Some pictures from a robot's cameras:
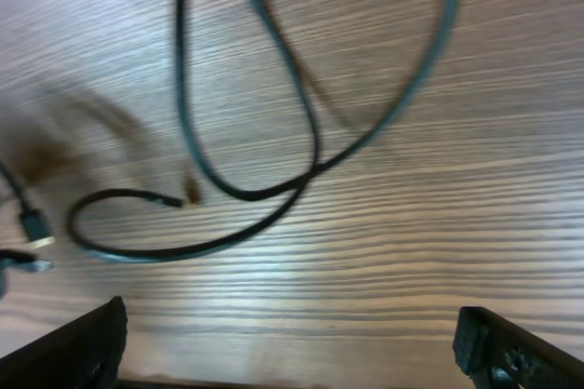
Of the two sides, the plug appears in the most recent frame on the left.
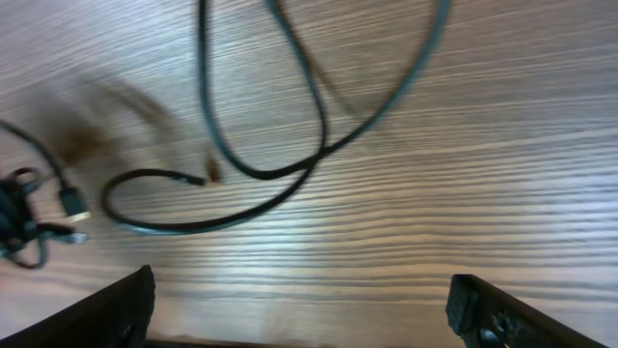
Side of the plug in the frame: left.
